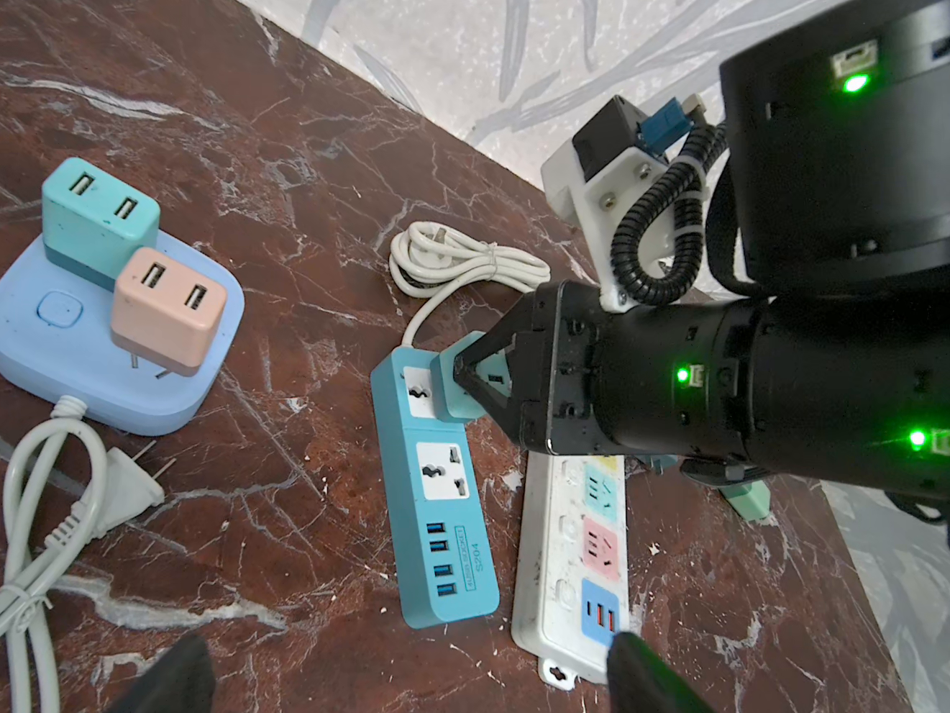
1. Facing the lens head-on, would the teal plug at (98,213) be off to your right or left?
Right
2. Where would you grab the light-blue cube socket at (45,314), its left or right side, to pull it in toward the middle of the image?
Right
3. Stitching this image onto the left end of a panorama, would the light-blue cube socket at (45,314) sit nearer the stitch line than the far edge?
No
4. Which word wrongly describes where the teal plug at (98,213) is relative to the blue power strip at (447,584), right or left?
Right
